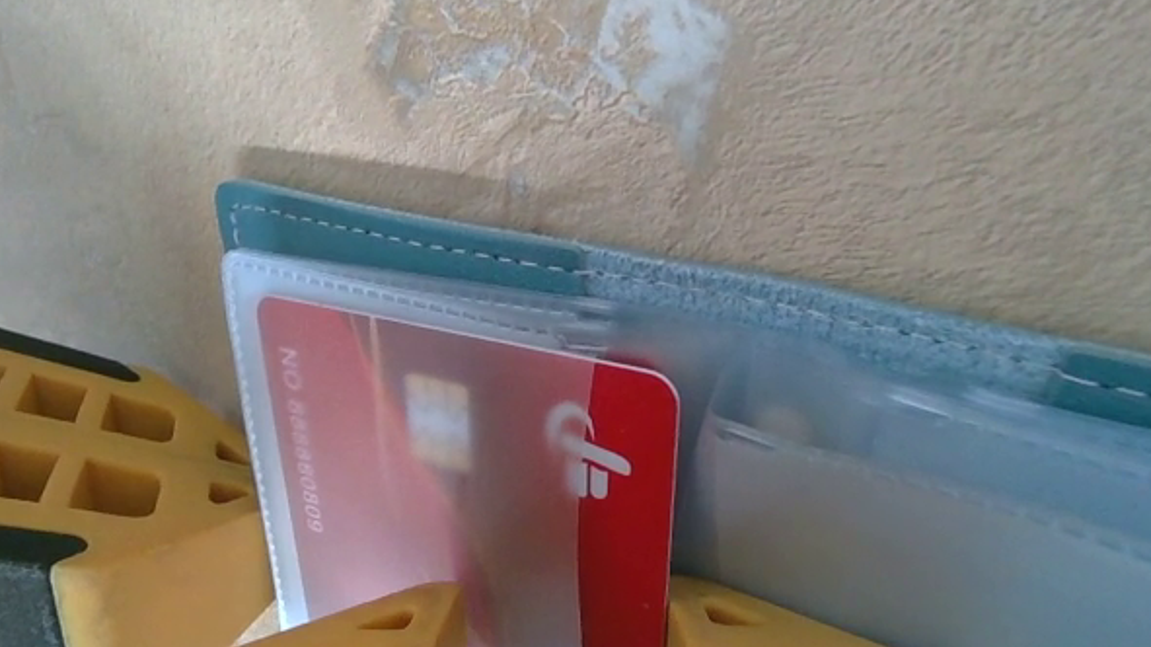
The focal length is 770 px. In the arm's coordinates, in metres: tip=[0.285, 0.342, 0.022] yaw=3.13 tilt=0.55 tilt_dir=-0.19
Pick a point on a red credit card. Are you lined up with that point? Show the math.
Red credit card: pixel (503, 468)
Where the gripper would land: (561, 615)
Error right in the picture: about -0.005 m
Error up in the picture: about 0.021 m
Picture right, in the arm's axes = (cos(yaw), sin(yaw)) = (cos(3.13), sin(3.13)) = (-1.000, 0.012)
Picture up, in the arm's axes = (-sin(yaw), cos(yaw)) = (-0.012, -1.000)
Move = error right * picture right + error up * picture up = -0.005 * (-1.000, 0.012) + 0.021 * (-0.012, -1.000) = (0.005, -0.021) m
Target = tip + move = (0.285, 0.342) + (0.005, -0.021) = (0.290, 0.321) m
Length of the move = sqrt(0.005^2 + (-0.021)^2) = 0.022 m
Lined up (within 0.02 m)? 0.022 >= 0.02, so no
